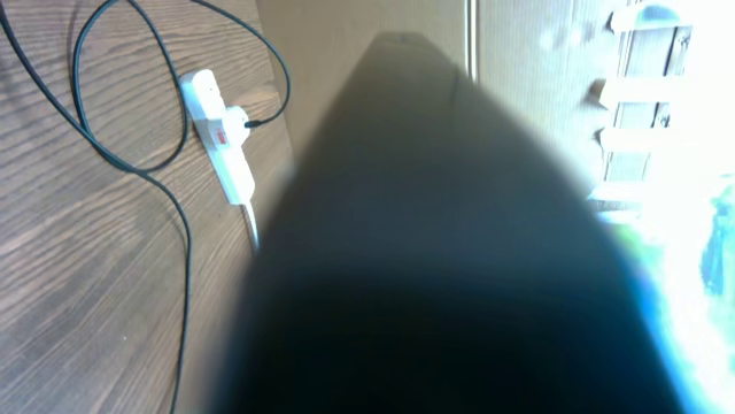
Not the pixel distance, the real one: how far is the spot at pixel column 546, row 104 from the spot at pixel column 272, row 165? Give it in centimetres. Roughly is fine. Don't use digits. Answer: sixty-one centimetres
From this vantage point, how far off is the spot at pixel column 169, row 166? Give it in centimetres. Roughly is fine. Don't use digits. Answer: forty-six centimetres
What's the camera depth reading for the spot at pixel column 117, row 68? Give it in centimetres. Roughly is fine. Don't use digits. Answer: thirty-nine centimetres
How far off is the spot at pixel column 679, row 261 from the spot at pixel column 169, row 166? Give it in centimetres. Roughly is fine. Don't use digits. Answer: one hundred twenty-four centimetres
